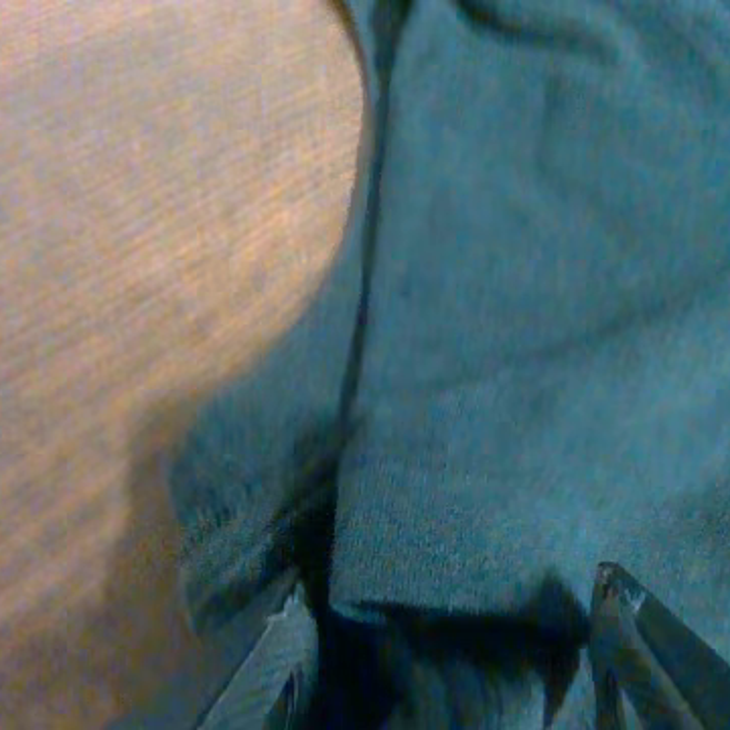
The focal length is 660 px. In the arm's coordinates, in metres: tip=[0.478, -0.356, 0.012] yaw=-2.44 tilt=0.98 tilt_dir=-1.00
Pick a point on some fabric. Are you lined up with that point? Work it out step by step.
Fabric: pixel (692, 347)
Going straight down, the gripper lands at: (442, 610)
Error right in the picture ≈ 0.057 m
Error up in the picture ≈ 0.059 m
Picture right, in the arm's axes = (cos(yaw), sin(yaw)) = (cos(-2.44), sin(-2.44)) = (-0.764, -0.645)
Picture up, in the arm's axes = (-sin(yaw), cos(yaw)) = (0.645, -0.764)
Move = error right * picture right + error up * picture up = 0.057 * (-0.764, -0.645) + 0.059 * (0.645, -0.764) = (-0.005, -0.082) m
Goal = tip + move = (0.478, -0.356) + (-0.005, -0.082) = (0.473, -0.438) m
Length of the move = sqrt((-0.005)^2 + (-0.082)^2) = 0.082 m
Lined up (within 0.02 m)? 0.082 >= 0.02, so no
